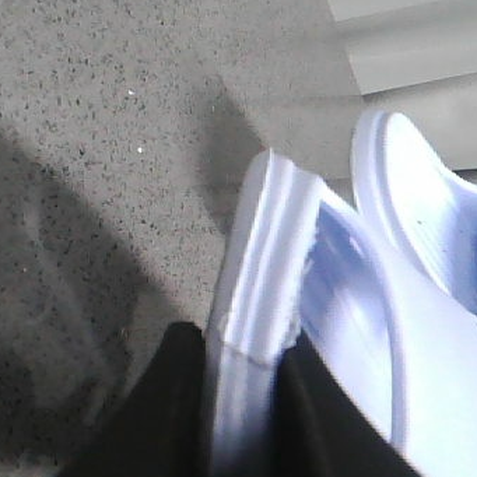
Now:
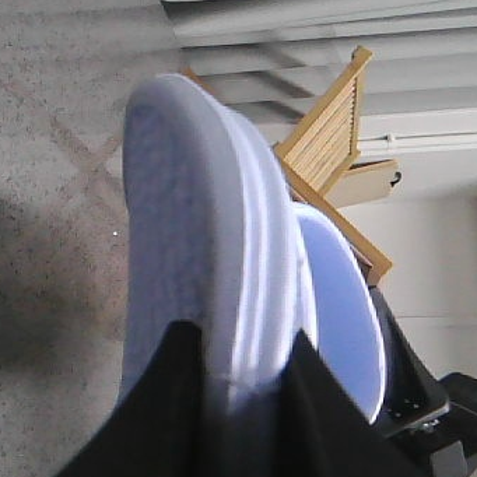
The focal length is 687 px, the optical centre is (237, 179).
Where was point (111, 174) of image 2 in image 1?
hidden
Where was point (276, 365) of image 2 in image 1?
moved
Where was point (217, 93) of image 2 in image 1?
hidden
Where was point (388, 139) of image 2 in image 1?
out of view
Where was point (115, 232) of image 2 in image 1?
hidden
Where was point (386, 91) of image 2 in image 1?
out of view
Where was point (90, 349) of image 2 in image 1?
out of view
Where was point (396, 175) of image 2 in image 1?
out of view
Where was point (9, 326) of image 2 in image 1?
hidden
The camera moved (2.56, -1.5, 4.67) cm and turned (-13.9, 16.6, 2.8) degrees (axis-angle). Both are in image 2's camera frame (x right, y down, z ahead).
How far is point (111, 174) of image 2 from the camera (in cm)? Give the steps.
In image 1: hidden, so can't triangulate
Depth ~ 65.5 cm
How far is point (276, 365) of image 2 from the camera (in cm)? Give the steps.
In image 1: it moved, so can't triangulate
Depth ~ 9.8 cm
